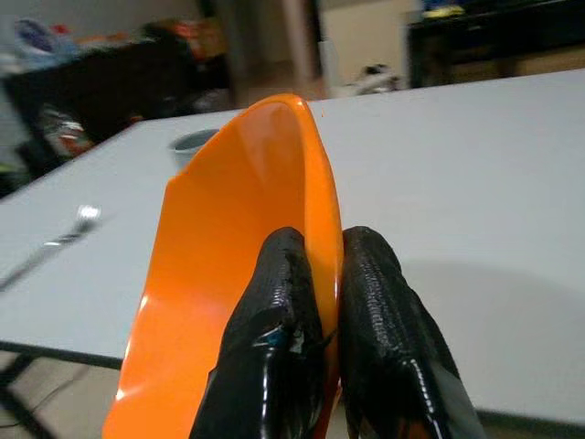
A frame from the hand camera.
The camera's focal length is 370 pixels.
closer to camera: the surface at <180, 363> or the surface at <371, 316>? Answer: the surface at <371, 316>
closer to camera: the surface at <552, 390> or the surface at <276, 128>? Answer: the surface at <276, 128>
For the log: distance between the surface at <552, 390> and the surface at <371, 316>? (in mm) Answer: 199 mm
